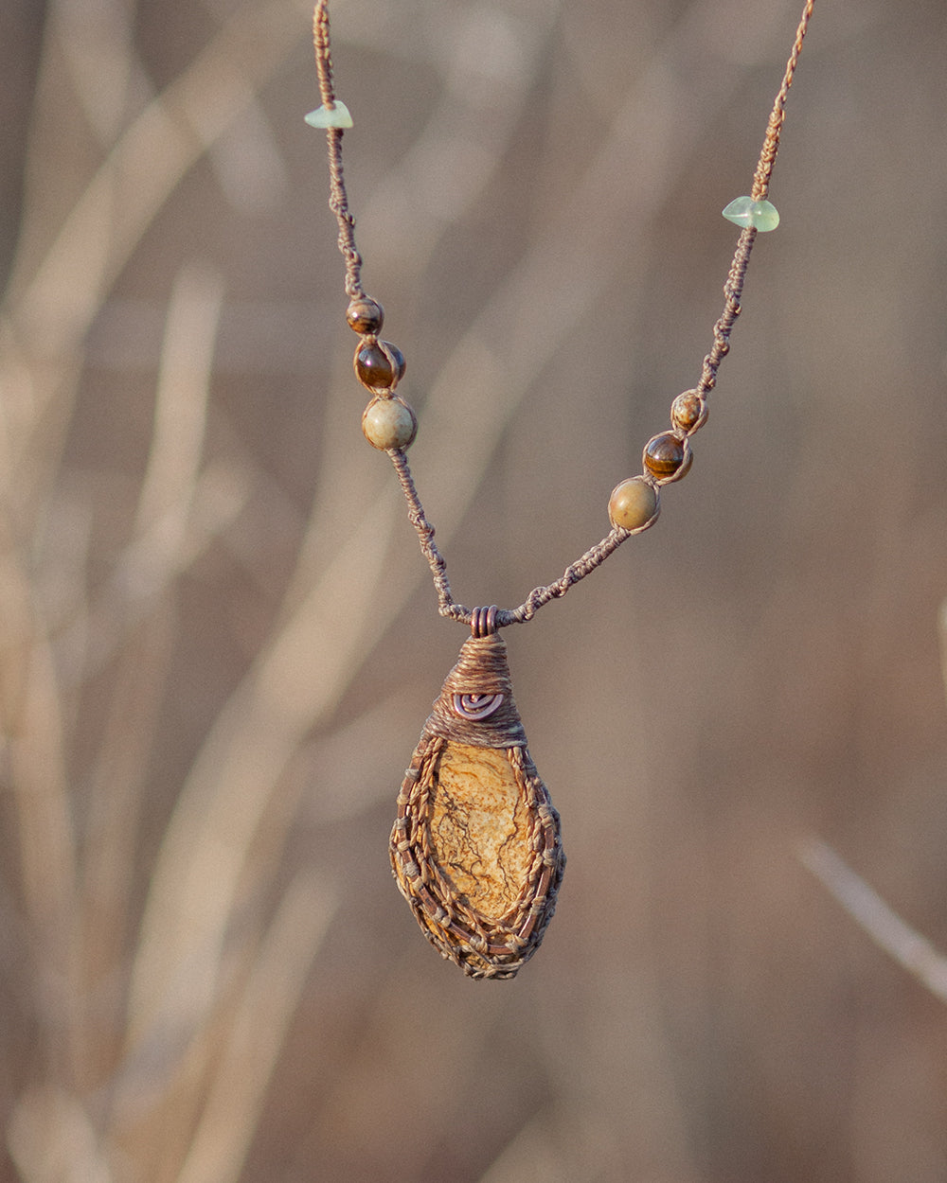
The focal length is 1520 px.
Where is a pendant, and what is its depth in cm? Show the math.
Location: (478, 821)
Opposite edges: (474, 611), (482, 974)
Size in the image = sqrt((482 - 474)**2 + (974 - 611)**2) = 363 px
True size ~ 5.7 cm
Depth = focal length * true size / size in the image = 1520 * 5.7 / 363 = 23.9 cm
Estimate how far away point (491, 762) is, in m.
0.240
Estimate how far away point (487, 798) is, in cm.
24.0
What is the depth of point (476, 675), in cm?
23.9
